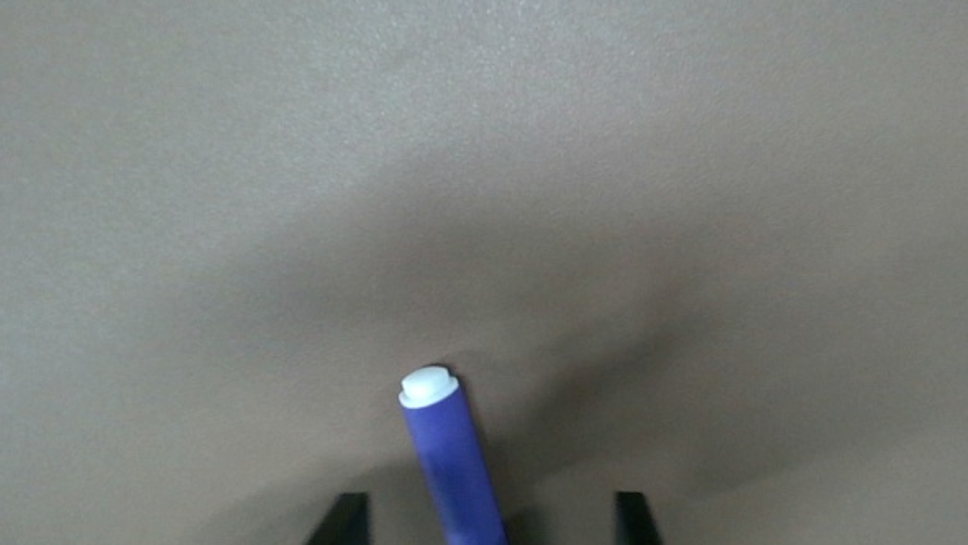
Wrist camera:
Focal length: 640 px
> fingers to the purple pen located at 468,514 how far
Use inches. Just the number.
0.4
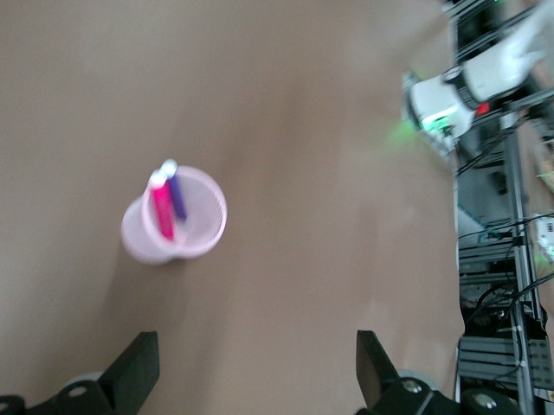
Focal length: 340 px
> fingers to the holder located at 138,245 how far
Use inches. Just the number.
10.4
